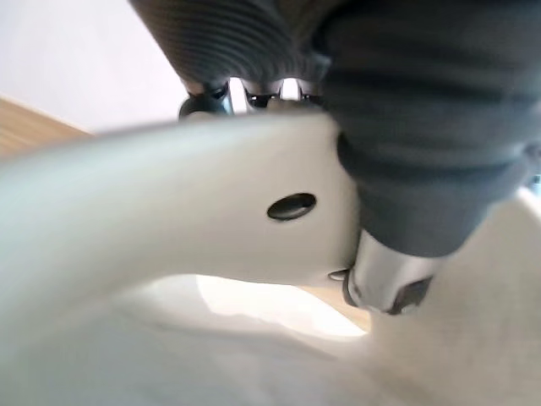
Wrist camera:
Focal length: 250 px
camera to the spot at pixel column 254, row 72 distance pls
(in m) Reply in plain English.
The range from the camera to the spot at pixel column 254, row 72 is 0.076 m.
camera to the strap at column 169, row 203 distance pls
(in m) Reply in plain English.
The range from the camera to the strap at column 169, row 203 is 0.061 m.
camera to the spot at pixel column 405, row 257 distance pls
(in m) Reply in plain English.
The range from the camera to the spot at pixel column 405, row 257 is 0.066 m.
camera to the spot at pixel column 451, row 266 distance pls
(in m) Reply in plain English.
The range from the camera to the spot at pixel column 451, row 266 is 0.077 m.
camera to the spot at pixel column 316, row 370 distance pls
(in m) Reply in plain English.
The range from the camera to the spot at pixel column 316, row 370 is 0.108 m.
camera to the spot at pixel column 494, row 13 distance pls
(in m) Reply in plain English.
The range from the camera to the spot at pixel column 494, row 13 is 0.033 m.
